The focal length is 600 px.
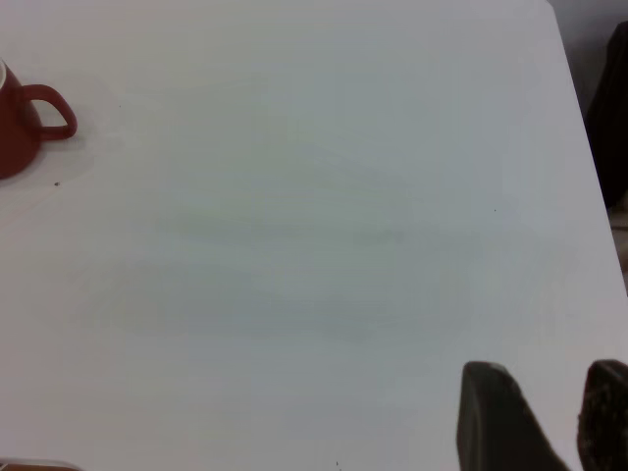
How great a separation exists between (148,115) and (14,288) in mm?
206

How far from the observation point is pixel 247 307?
49.2cm

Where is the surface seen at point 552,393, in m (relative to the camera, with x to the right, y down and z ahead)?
(0.190, 0.120, 0.469)

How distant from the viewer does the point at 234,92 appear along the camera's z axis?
1.995 ft

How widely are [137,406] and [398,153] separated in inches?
12.89

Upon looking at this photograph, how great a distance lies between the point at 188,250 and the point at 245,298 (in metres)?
0.07

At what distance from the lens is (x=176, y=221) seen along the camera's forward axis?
1.738ft

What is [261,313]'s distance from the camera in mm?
490

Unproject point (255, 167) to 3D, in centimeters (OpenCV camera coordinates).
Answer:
(-5.0, -6.9, 56.4)

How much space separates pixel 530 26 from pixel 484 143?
18.6 centimetres

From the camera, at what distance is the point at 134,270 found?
50.4 centimetres

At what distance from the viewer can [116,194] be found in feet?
1.77

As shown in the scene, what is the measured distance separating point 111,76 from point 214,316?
0.29 m

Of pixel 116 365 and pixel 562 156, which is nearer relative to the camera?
pixel 116 365

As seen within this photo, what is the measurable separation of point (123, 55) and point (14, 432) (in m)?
0.38

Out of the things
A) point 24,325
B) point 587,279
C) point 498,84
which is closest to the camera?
point 24,325

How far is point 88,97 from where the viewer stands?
1.947 feet

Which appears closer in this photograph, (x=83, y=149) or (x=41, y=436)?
(x=41, y=436)

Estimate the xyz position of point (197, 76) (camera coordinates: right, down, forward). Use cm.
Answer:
(-11.4, -17.0, 61.7)

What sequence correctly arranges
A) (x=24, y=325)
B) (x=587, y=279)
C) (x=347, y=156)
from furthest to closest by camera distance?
(x=347, y=156), (x=587, y=279), (x=24, y=325)

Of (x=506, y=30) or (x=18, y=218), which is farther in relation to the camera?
(x=506, y=30)

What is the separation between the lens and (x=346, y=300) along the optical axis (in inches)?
19.67

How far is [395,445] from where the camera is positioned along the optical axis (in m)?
0.44
